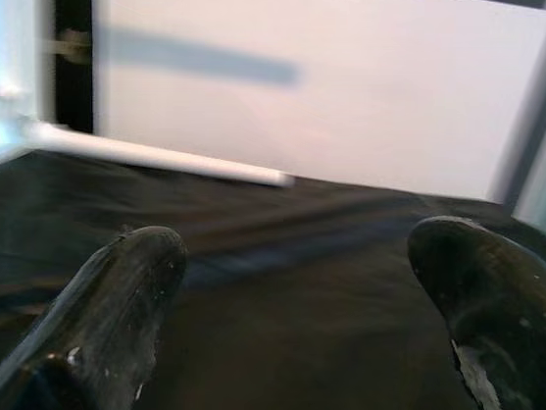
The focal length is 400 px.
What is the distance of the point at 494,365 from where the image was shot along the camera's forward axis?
70mm

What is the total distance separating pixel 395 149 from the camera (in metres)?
0.80

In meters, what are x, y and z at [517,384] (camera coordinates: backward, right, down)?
(-0.066, 0.040, 0.029)

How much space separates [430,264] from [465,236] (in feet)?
0.04

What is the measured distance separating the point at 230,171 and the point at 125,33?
1.146 ft

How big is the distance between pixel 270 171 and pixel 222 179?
84 millimetres

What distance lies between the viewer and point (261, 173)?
2.201 ft

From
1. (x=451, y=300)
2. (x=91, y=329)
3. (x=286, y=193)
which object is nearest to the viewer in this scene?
(x=91, y=329)

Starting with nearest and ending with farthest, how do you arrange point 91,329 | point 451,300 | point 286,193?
point 91,329
point 451,300
point 286,193

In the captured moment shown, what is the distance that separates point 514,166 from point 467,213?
0.25m

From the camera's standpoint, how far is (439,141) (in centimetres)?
79.6

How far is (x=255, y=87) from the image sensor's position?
30.15 inches

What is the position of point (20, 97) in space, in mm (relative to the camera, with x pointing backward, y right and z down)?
(-546, -356, -151)

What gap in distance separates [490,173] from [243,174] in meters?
0.53

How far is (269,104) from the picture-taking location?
30.46 inches

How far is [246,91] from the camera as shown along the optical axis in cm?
76.9

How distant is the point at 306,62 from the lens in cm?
75.0

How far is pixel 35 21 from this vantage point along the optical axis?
54.8cm

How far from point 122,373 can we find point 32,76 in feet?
2.08

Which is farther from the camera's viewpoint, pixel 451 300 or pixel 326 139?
pixel 326 139

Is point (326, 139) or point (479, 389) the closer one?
point (479, 389)

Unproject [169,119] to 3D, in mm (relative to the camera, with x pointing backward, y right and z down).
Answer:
(-785, -208, -172)

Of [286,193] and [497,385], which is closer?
[497,385]
